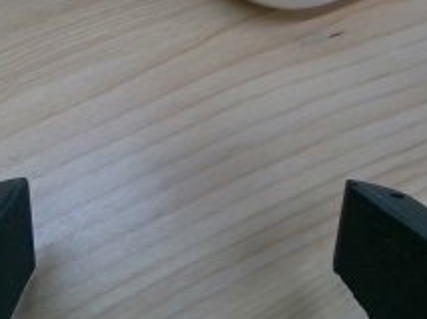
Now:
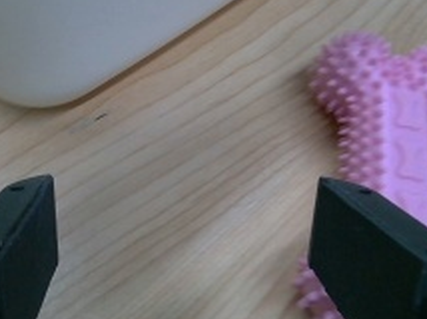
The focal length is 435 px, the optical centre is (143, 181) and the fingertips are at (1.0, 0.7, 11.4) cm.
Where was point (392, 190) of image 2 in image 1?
out of view
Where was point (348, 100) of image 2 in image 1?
out of view
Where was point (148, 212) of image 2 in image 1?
[398, 143]
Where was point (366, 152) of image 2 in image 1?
out of view
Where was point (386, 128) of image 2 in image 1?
out of view
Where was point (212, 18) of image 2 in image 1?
out of view
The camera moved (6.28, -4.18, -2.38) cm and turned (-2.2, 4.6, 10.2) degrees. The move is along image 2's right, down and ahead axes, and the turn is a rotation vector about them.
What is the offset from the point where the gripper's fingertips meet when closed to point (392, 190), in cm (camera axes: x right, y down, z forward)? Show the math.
Same point in image 1: out of view, so can't triangulate
Depth ≈ 13.9 cm
Right of the camera = (x - centre x) × depth / focal length = (392 - 143) × 13.9 / 435 = 8.0 cm
Down from the camera = (y - centre y) × depth / focal length = (190 - 181) × 13.9 / 435 = 0.3 cm
From the fingertips = (right, down, depth) - fingertips = (8.0, 0.3, 13.9) - (1.0, 0.7, 11.4) = (7.0, -0.4, 2.5) cm
Between the fingers? no
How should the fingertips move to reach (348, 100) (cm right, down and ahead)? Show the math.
Same point in image 1: out of view, so can't triangulate
Depth ≈ 16.4 cm
Right of the camera = (x - centre x) × depth / focal length = (348 - 143) × 16.4 / 435 = 7.7 cm
Down from the camera = (y - centre y) × depth / focal length = (100 - 181) × 16.4 / 435 = -3.1 cm
From the fingertips = (right, down, depth) - fingertips = (7.7, -3.1, 16.4) - (1.0, 0.7, 11.4) = (6.7, -3.8, 5.0) cm
Between the fingers? no
